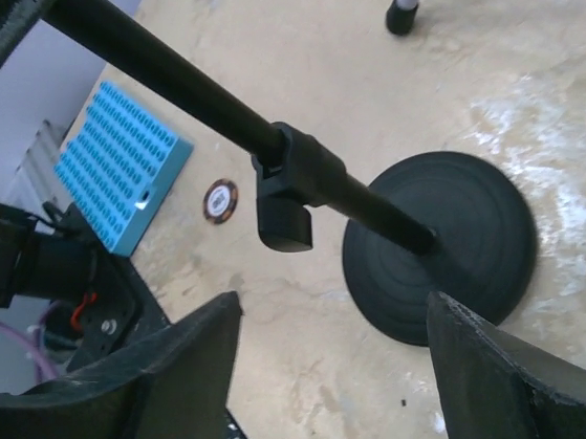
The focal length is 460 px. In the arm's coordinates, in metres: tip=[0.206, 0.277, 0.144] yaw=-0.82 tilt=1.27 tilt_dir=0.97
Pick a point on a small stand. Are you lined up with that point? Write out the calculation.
Small stand: at (439, 231)
Where the gripper would land, going straight down: (464, 369)
Gap right in the image ≈ 0.001 m
Gap up in the image ≈ 0.073 m
Image right, in the arm's axes = (cos(yaw), sin(yaw)) = (cos(-0.82), sin(-0.82)) = (0.682, -0.731)
Image up, in the arm's axes = (-sin(yaw), cos(yaw)) = (0.731, 0.682)
Move = gap right × image right + gap up × image up = 0.001 × (0.682, -0.731) + 0.073 × (0.731, 0.682) = (0.054, 0.049) m
Goal = tip + move = (0.206, 0.277) + (0.054, 0.049) = (0.260, 0.326) m
Length of the move = √(0.054² + 0.049²) = 0.073 m
Lined up (within 0.02 m)? 0.073 ≥ 0.02, so no
